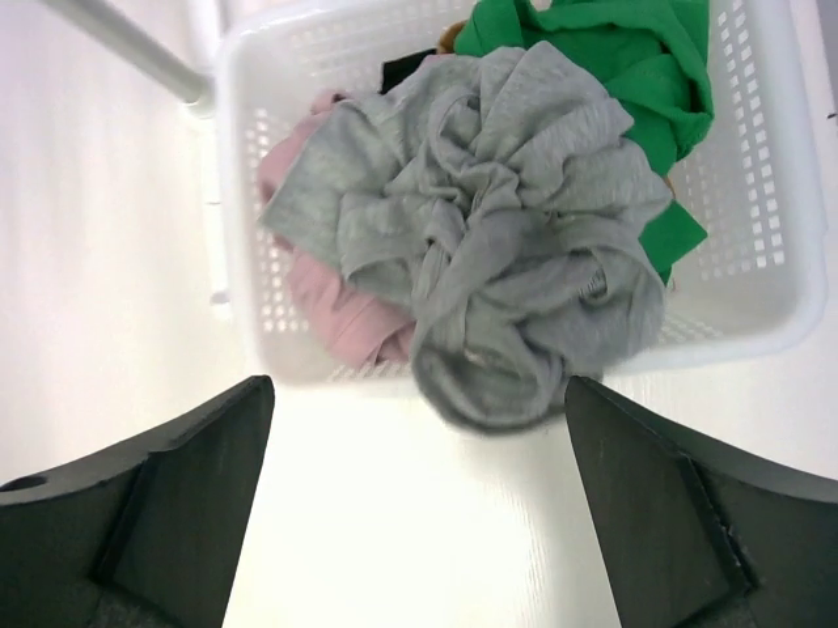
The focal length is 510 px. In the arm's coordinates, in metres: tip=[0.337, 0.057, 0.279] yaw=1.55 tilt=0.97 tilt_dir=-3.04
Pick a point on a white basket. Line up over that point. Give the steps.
White basket: pixel (749, 293)
Where the gripper would land: (468, 376)
Error right in the image ≈ 0.174 m
Error up in the image ≈ 0.050 m
Image right, in the arm's axes = (cos(yaw), sin(yaw)) = (cos(1.55), sin(1.55)) = (0.021, 1.000)
Image up, in the arm's axes = (-sin(yaw), cos(yaw)) = (-1.000, 0.021)
Move = error right × image right + error up × image up = 0.174 × (0.021, 1.000) + 0.050 × (-1.000, 0.021) = (-0.046, 0.175) m
Target = tip + move = (0.337, 0.057) + (-0.046, 0.175) = (0.291, 0.232) m
Distance to move = √((-0.046)² + 0.175²) = 0.181 m
Lined up to begin with (within 0.02 m)? 0.181 ≥ 0.02, so no
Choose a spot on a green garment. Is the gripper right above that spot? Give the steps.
Green garment: pixel (644, 46)
Where the gripper would land: (468, 376)
Error right in the image ≈ 0.105 m
Error up in the image ≈ 0.187 m
Image right, in the arm's axes = (cos(yaw), sin(yaw)) = (cos(1.55), sin(1.55)) = (0.021, 1.000)
Image up, in the arm's axes = (-sin(yaw), cos(yaw)) = (-1.000, 0.021)
Move = error right × image right + error up × image up = 0.105 × (0.021, 1.000) + 0.187 × (-1.000, 0.021) = (-0.185, 0.109) m
Target = tip + move = (0.337, 0.057) + (-0.185, 0.109) = (0.152, 0.166) m
Distance to move = √((-0.185)² + 0.109²) = 0.215 m
Lined up (within 0.02 m)? 0.215 ≥ 0.02, so no
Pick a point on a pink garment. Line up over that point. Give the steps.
Pink garment: pixel (362, 330)
Where the gripper would land: (468, 376)
Error right in the image ≈ -0.066 m
Error up in the image ≈ 0.029 m
Image right, in the arm's axes = (cos(yaw), sin(yaw)) = (cos(1.55), sin(1.55)) = (0.021, 1.000)
Image up, in the arm's axes = (-sin(yaw), cos(yaw)) = (-1.000, 0.021)
Move = error right × image right + error up × image up = -0.066 × (0.021, 1.000) + 0.029 × (-1.000, 0.021) = (-0.030, -0.065) m
Target = tip + move = (0.337, 0.057) + (-0.030, -0.065) = (0.307, -0.008) m
Distance to move = √((-0.030)² + (-0.065)²) = 0.072 m
Lined up to begin with (within 0.02 m)? 0.072 ≥ 0.02, so no
